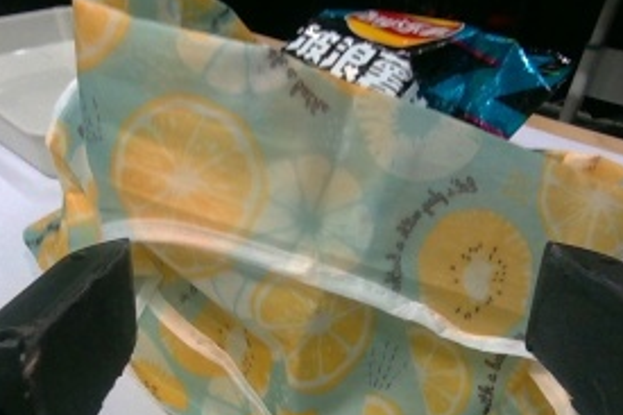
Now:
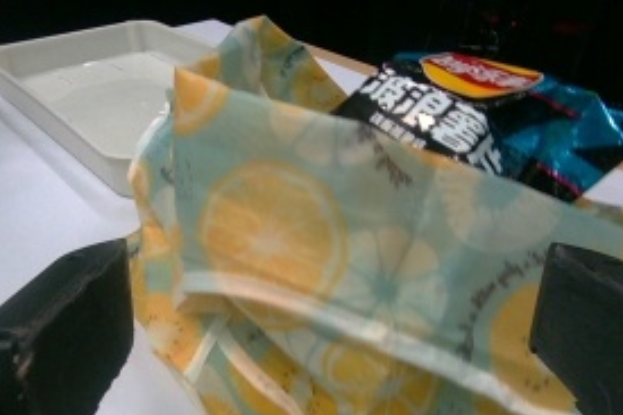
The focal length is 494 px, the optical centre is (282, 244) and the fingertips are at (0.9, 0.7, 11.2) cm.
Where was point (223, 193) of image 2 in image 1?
[134, 131]
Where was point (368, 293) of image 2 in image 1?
[291, 225]
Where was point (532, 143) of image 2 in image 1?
[458, 93]
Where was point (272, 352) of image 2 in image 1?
[205, 310]
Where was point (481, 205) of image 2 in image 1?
[401, 132]
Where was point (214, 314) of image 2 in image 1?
[144, 276]
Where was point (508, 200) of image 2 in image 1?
[428, 128]
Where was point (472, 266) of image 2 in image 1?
[396, 194]
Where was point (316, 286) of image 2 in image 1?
[236, 222]
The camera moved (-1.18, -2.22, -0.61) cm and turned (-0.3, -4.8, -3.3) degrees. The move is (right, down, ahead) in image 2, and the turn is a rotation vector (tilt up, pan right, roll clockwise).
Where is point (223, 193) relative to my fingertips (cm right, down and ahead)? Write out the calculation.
Same point in image 1: (134, 131)
Lens distortion: small
With the camera's turn undone = (134, 131) rotated by (0.3, 4.8, 3.3) degrees = (185, 124)
Parallax in y = 124 − 193 = -69 px
Pixels from centre = 124 − 244 = -120 px
Depth = (focal length × move down − pixels from centre × move ahead) ÷ parallax = (494 × (-2.22) − (-120) × (-0.61)) ÷ (-69) = (-1096.68 − 73.2) ÷ (-69) = -1169.88 ÷ (-69) = 17.0 cm
Right of the camera = (x − centre x) × depth ÷ focal length = (223 − 282) × 17.0 ÷ 494 = -2.0 cm
Down from the camera = (y − centre y) × depth ÷ focal length = (193 − 244) × 17.0 ÷ 494 = -1.8 cm
Offset = (right, down, depth) − fingertips = (-2.0, -1.8, 17.0) − (0.9, 0.7, 11.2) = (-2.9, -2.5, 5.8) cm
Between the fingers? no
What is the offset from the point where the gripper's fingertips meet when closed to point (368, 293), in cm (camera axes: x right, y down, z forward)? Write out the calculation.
Same point in image 1: (291, 225)
Lens distortion: small
With the camera's turn undone = (291, 225) rotated by (0.3, 4.8, 3.3) degrees = (334, 224)
Parallax in y = 224 − 293 = -69 px
Pixels from centre = 224 − 244 = -20 px
Depth = (focal length × move down − pixels from centre × move ahead) ÷ parallax = (494 × (-2.22) − (-20) × (-0.61)) ÷ (-69) = (-1096.68 − 12.2) ÷ (-69) = -1108.88 ÷ (-69) = 16.1 cm
Right of the camera = (x − centre x) × depth ÷ focal length = (368 − 282) × 16.1 ÷ 494 = 2.8 cm
Down from the camera = (y − centre y) × depth ÷ focal length = (293 − 244) × 16.1 ÷ 494 = 1.6 cm
Offset = (right, down, depth) − fingertips = (2.8, 1.6, 16.1) − (0.9, 0.7, 11.2) = (1.9, 0.9, 4.9) cm
Between the fingers? no
